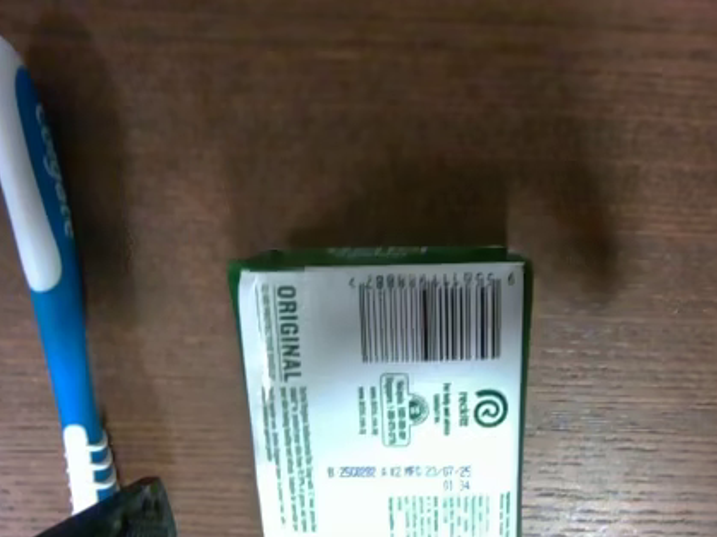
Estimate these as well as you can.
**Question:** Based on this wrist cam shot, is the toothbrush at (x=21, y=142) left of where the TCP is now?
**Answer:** Yes

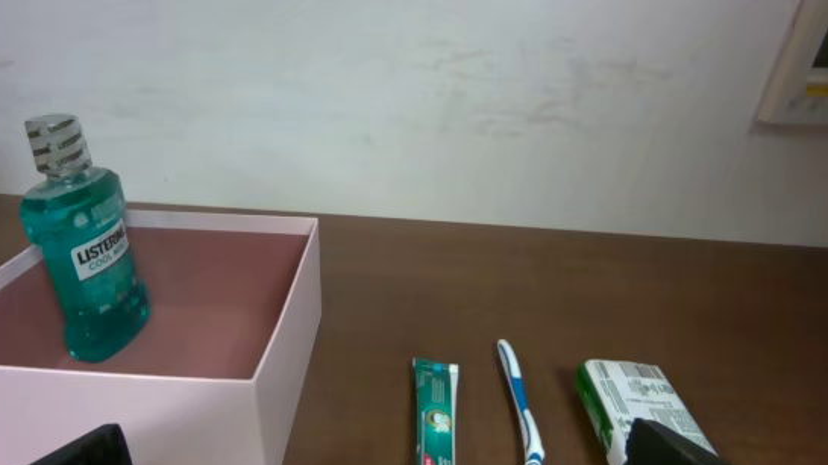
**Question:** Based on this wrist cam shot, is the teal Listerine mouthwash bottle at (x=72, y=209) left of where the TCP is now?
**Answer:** Yes

